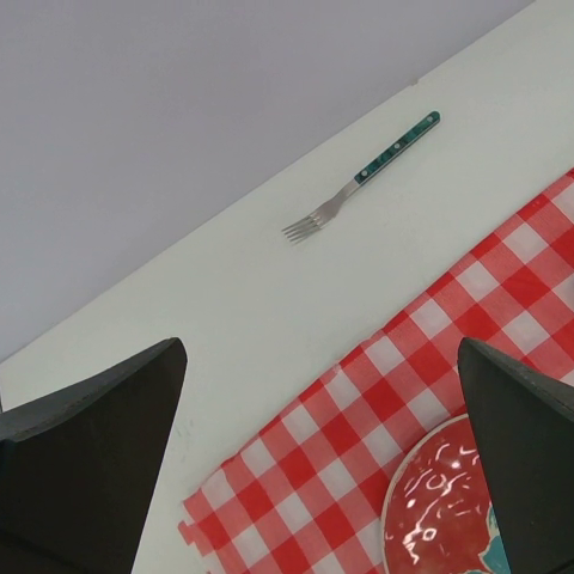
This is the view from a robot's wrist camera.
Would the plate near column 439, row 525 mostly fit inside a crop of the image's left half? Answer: No.
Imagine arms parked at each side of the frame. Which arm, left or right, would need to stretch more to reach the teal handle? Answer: Left.
